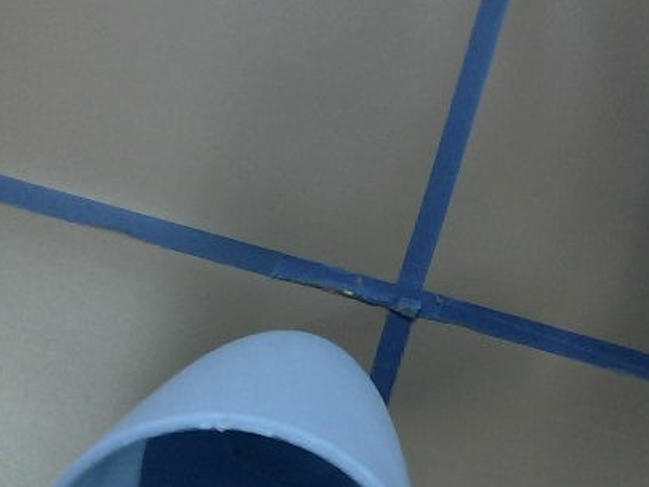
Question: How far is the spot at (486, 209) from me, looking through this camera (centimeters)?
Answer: 27.7 cm

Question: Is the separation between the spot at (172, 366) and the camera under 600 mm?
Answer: Yes

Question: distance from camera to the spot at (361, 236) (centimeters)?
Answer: 27.5 cm

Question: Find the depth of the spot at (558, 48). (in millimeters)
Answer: 283 mm

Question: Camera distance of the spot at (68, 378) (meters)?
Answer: 0.267 m

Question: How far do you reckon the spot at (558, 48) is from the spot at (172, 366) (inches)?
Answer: 7.3 in

